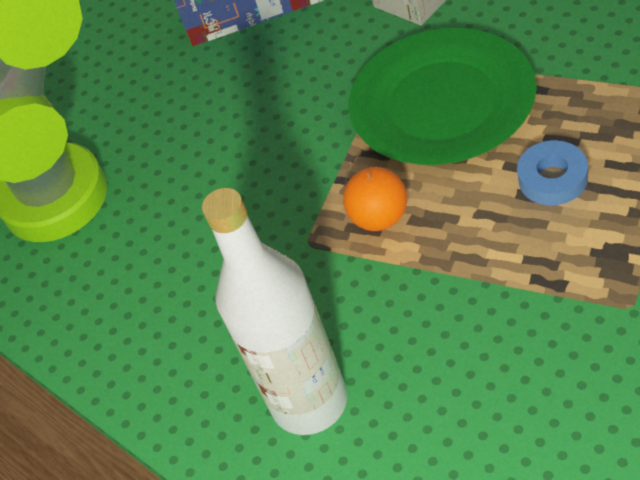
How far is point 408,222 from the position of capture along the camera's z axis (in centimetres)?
115.2

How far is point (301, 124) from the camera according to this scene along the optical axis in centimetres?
127.2

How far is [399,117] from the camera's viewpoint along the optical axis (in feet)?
4.065

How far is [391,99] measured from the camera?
1258mm

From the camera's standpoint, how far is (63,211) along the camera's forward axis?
47.98 inches

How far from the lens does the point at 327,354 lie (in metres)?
0.971

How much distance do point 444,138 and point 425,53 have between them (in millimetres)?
132

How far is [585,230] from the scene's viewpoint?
3.609 ft

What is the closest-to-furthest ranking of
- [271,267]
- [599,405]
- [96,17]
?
[271,267], [599,405], [96,17]

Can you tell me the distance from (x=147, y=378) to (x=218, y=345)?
7.8 cm

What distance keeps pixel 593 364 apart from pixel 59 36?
603 millimetres

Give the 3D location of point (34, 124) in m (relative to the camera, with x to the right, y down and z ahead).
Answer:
(-0.294, -0.119, 1.133)

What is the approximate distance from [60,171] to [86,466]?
0.803 m

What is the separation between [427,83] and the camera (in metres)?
1.262

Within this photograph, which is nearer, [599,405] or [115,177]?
[599,405]

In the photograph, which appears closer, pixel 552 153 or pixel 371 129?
pixel 552 153

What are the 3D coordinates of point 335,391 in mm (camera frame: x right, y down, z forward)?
(14, 138, 1007)
